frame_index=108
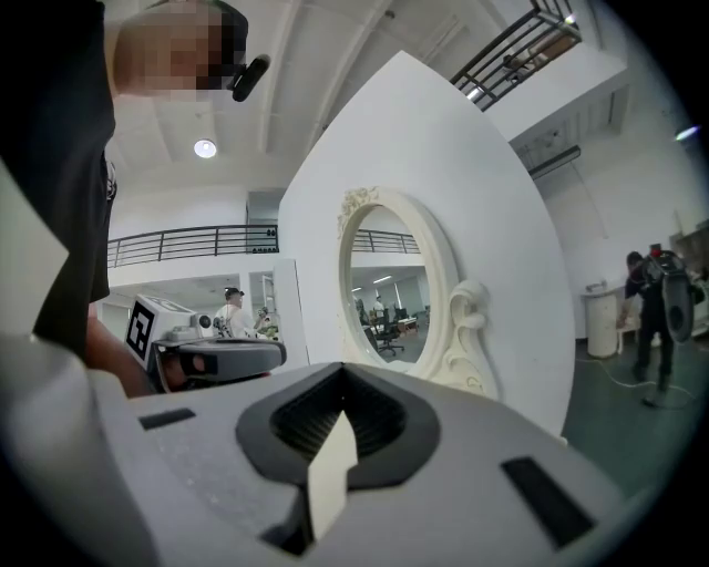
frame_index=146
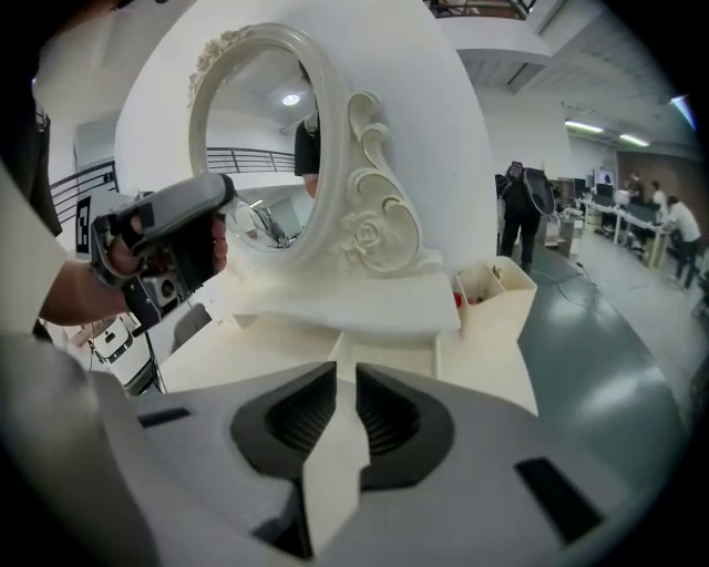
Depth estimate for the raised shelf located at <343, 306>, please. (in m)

0.282

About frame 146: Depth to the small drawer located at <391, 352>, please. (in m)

0.259

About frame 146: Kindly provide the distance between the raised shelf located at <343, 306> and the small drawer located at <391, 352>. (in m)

0.111

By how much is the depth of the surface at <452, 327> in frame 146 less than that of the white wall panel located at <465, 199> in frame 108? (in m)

0.109

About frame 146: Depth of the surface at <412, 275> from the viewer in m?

0.300

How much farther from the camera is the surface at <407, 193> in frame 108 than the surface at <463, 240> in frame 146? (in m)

0.151

